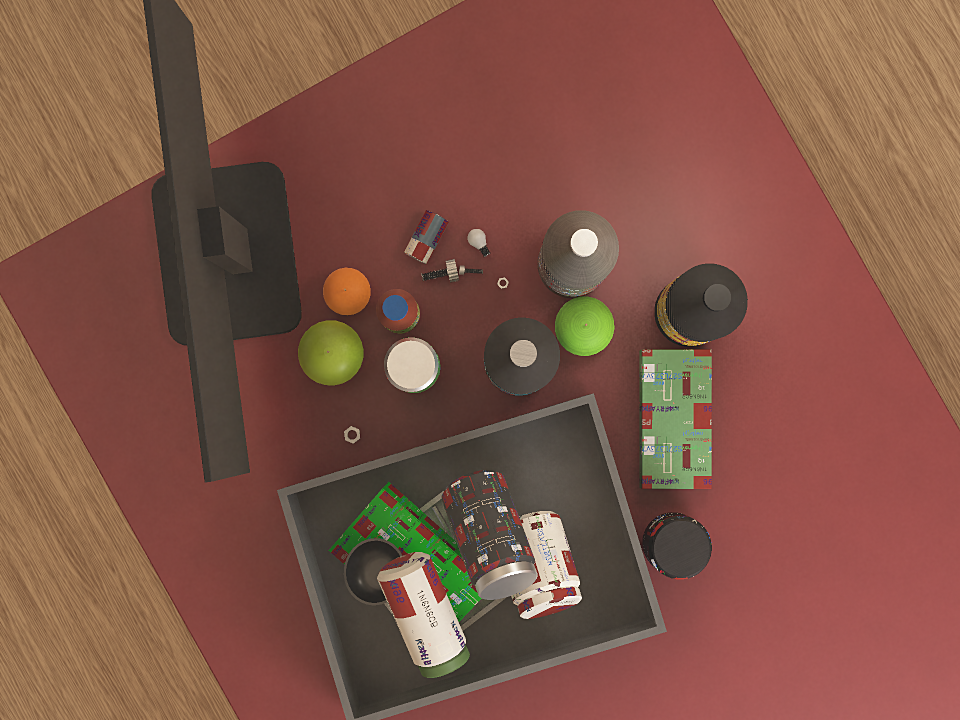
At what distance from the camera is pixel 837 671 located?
2.518 m

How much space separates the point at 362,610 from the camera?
2518mm

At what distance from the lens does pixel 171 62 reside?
87.15 inches

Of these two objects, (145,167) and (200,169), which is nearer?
(200,169)

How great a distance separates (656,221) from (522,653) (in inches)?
22.56

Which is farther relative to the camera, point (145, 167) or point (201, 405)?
point (145, 167)

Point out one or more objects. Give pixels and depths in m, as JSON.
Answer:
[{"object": "box", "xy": [675, 419], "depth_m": 2.490}, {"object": "bowl", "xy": [368, 569], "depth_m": 2.458}]

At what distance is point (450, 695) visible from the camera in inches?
94.43

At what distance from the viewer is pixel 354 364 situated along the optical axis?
8.107ft

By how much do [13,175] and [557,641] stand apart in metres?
1.369

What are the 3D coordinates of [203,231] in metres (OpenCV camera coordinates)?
(-0.313, -0.145, 2.255)

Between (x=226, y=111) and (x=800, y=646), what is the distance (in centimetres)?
139.9

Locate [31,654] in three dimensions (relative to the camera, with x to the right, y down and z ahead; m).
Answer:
(-0.744, 0.489, 3.308)

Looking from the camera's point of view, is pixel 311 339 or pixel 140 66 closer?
pixel 311 339

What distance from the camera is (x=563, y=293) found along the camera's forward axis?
246.7 cm

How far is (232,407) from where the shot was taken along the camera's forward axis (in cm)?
235.1

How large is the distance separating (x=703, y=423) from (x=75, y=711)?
1.350 m

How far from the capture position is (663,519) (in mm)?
2438
